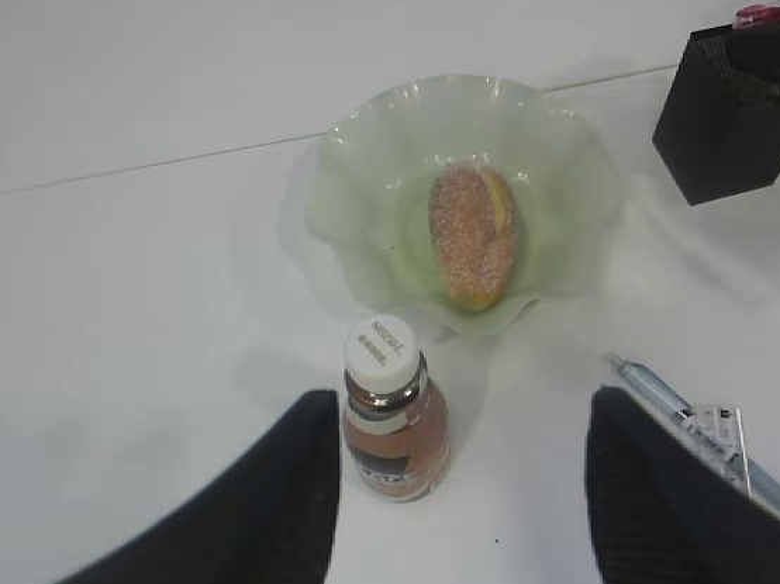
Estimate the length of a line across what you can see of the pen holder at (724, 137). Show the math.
Real size ~ 10.5 cm
Edges: (673, 83), (778, 173)
Size in the image = sqrt((778 - 673)**2 + (173 - 83)**2) = 138 px
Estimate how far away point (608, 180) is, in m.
0.49
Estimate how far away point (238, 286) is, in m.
0.50
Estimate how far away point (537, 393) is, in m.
0.45
